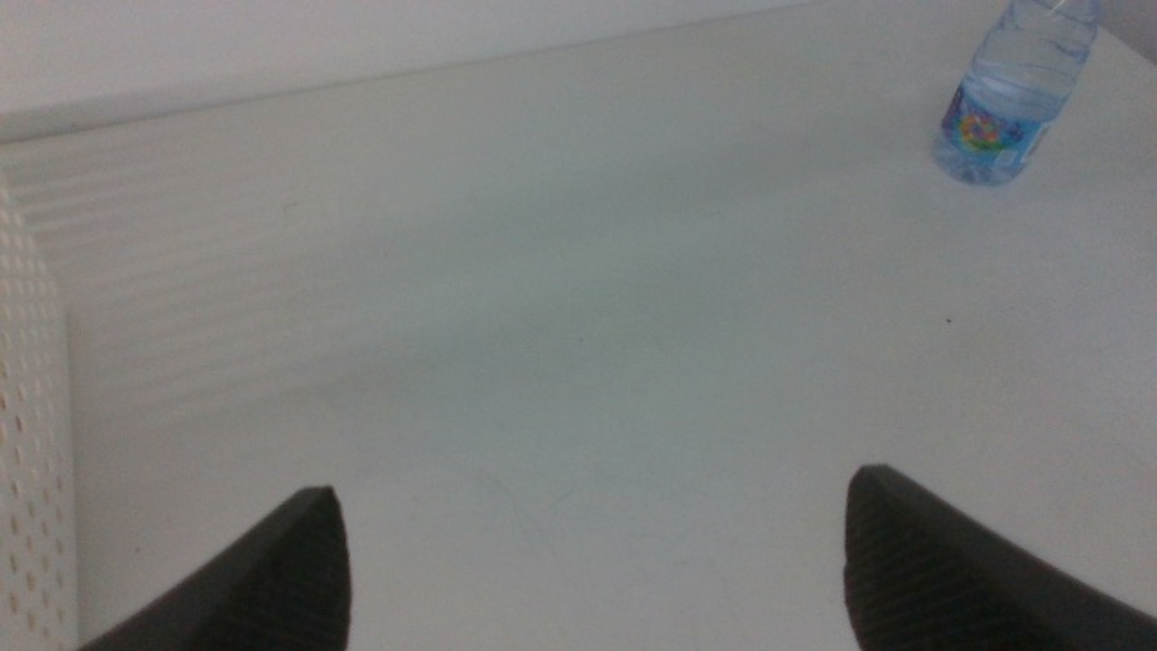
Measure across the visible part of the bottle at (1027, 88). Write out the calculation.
Physical size ≈ 6.3 cm
Endpoints: (972, 61), (1062, 106)
Size in the image = √((1062 - 972)² + (106 - 61)²) = 101 px
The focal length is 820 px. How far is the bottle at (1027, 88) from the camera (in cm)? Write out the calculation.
Depth = focal length · physical size / size in the image = 820 · 6.3 / 101 = 51.1 cm
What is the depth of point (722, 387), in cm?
45.5
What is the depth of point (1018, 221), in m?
0.561
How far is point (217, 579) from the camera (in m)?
0.087
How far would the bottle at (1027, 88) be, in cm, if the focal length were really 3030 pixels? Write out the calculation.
Depth = focal length · physical size / size in the image = 3030 · 6.3 / 101 = 189.0 cm
